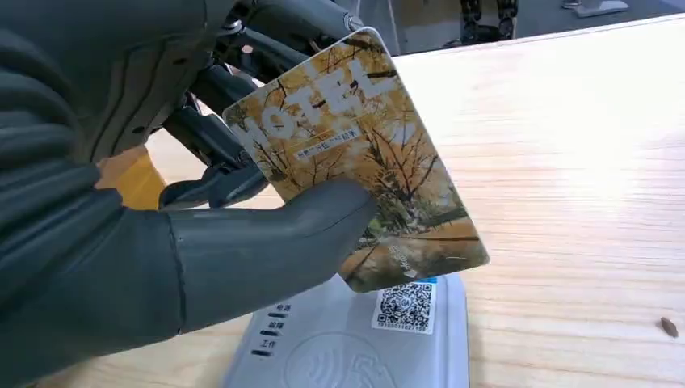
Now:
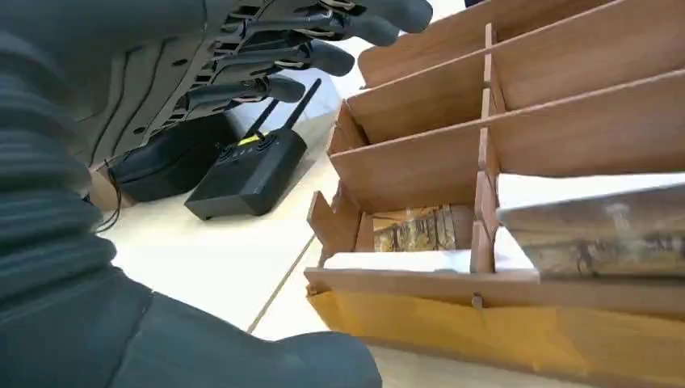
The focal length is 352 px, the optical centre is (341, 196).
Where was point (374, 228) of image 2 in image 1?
out of view
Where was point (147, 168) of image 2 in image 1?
out of view
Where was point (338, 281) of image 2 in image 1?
out of view
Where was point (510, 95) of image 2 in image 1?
out of view
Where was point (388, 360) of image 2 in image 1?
out of view
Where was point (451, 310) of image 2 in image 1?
out of view
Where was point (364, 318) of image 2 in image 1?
out of view
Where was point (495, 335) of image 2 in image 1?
out of view
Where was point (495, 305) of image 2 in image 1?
out of view
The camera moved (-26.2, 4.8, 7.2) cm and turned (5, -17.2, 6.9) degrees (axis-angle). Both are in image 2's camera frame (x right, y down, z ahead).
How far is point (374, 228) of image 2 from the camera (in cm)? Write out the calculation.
Match in image 1: out of view, so can't triangulate
Depth ~ 23.3 cm
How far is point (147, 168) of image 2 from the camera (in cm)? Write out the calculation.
Match in image 1: out of view, so can't triangulate
Depth ~ 71.2 cm
